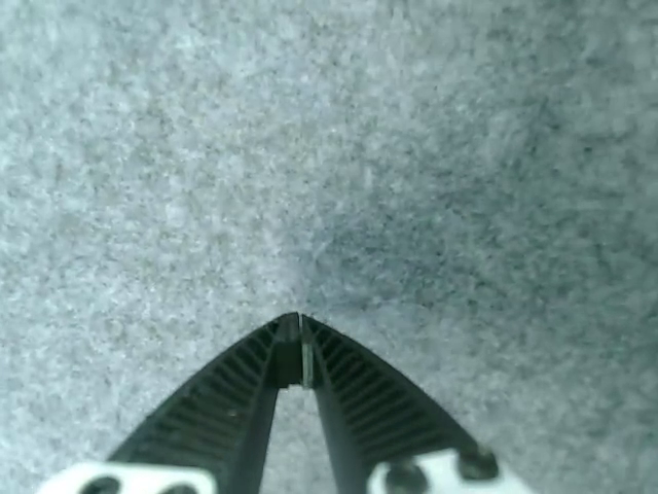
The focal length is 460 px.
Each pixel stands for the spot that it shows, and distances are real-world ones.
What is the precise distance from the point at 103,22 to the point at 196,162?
1.63 inches

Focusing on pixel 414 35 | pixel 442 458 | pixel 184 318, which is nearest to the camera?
pixel 442 458

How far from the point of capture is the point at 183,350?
0.454ft

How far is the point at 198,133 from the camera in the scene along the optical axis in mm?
123

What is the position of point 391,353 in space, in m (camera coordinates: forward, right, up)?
(0.133, 0.018, -0.030)

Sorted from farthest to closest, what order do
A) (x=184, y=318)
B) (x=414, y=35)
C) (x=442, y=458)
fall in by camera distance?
(x=184, y=318)
(x=414, y=35)
(x=442, y=458)

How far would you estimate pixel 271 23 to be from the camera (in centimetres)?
11.6

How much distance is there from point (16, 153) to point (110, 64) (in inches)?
1.48

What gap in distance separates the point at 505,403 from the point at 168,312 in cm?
10.1

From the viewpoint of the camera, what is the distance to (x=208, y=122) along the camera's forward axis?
12.3cm

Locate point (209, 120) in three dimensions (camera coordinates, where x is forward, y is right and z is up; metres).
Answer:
(0.122, -0.031, 0.034)

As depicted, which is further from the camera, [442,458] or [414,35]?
[414,35]

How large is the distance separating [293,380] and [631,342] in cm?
9.2

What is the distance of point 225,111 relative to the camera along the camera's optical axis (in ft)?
0.40

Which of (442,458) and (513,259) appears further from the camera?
(513,259)

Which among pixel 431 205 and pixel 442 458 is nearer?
pixel 442 458

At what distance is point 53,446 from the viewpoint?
15.0cm

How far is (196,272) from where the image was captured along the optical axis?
0.13 metres

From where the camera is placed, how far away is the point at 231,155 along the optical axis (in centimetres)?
12.4

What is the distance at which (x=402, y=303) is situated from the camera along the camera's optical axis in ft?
0.42

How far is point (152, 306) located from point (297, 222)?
1.97 inches

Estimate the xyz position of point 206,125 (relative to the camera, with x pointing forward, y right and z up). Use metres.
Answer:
(0.123, -0.032, 0.033)

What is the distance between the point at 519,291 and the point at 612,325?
0.03 metres
